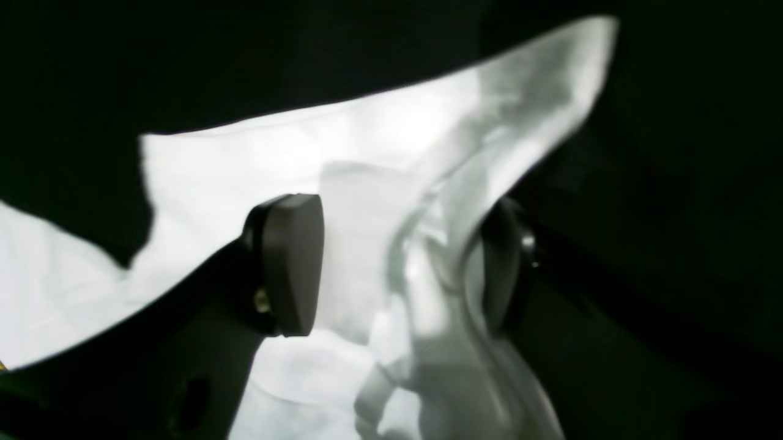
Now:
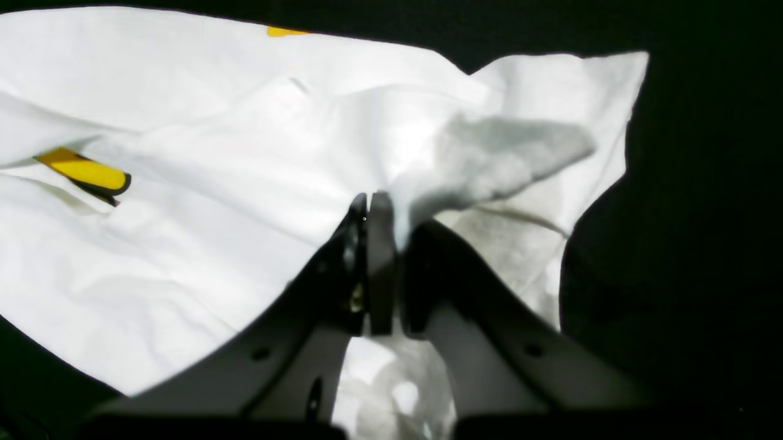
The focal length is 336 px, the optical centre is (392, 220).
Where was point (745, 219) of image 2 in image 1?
out of view
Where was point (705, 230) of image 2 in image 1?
out of view
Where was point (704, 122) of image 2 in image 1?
out of view
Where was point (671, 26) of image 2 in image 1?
out of view
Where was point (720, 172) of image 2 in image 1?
out of view
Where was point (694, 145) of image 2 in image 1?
out of view
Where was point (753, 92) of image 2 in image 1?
out of view
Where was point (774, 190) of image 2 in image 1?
out of view
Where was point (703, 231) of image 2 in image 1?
out of view
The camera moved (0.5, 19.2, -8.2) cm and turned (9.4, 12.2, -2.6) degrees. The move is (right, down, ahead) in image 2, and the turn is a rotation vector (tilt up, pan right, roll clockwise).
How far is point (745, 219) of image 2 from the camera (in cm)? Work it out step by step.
Match in image 1: out of view, so can't triangulate
Estimated depth ≈ 17.9 cm
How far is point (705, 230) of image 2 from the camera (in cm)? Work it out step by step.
Match in image 1: out of view, so can't triangulate
Estimated depth ≈ 18.0 cm
